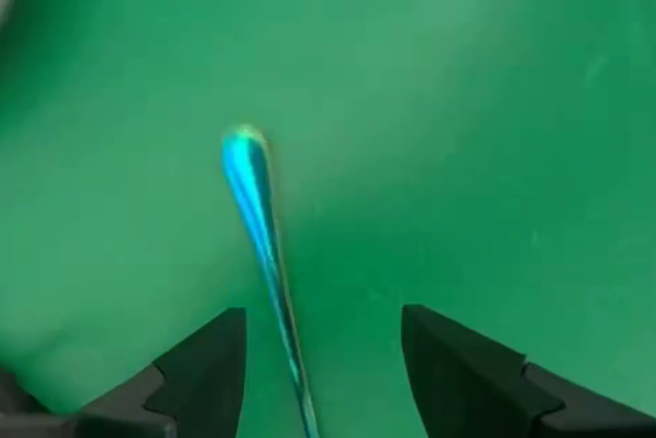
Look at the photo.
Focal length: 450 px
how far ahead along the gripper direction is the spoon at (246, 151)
83 millimeters.
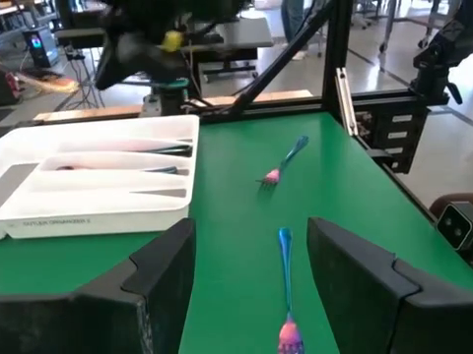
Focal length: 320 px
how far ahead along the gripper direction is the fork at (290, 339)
140 millimeters.
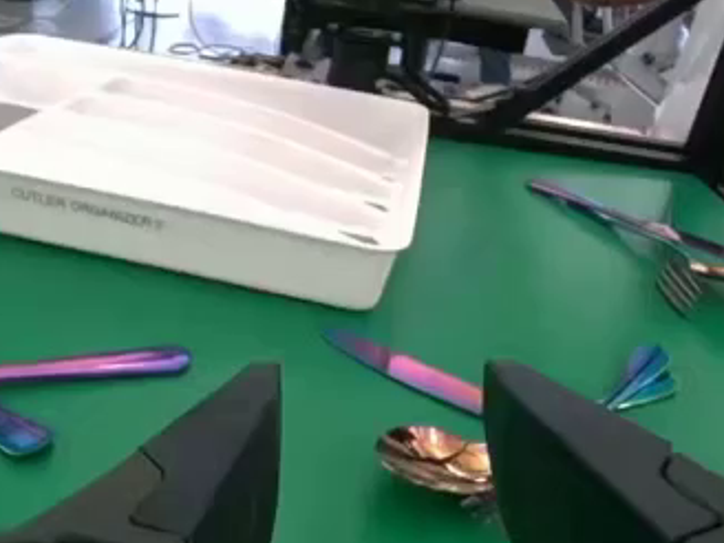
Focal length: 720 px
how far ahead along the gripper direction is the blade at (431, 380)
236 millimeters.
